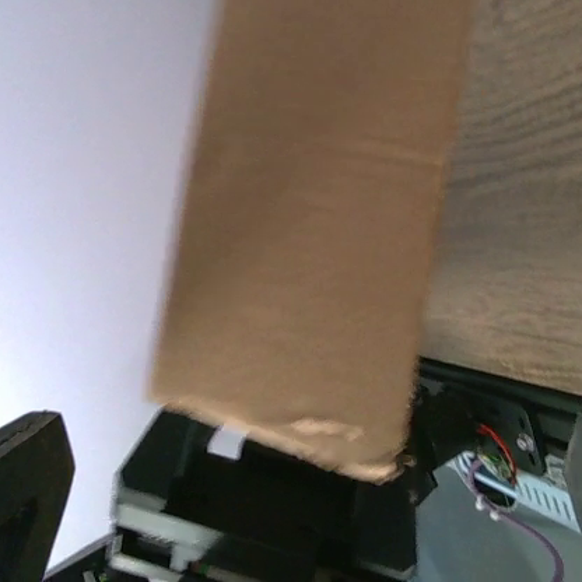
From the wrist camera view, how far is the box at (328, 133) from the fingertips? I need it in centimeters.
It's 5.7cm.
